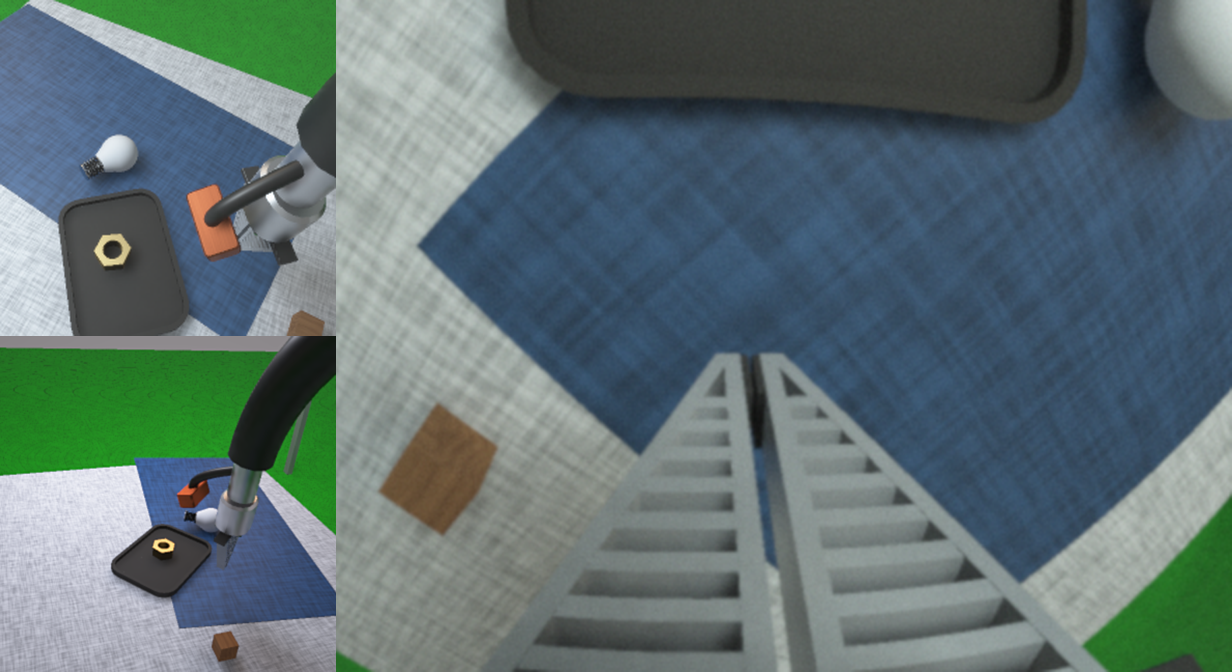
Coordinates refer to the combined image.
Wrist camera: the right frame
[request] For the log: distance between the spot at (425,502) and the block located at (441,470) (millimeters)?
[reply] 16 mm
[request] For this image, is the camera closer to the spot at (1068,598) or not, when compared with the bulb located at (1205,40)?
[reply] nope
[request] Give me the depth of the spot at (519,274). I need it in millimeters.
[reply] 176 mm
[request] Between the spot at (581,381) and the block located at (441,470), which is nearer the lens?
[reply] the block located at (441,470)
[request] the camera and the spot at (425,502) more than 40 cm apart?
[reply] nope
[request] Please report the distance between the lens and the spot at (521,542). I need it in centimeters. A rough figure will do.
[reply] 22 cm
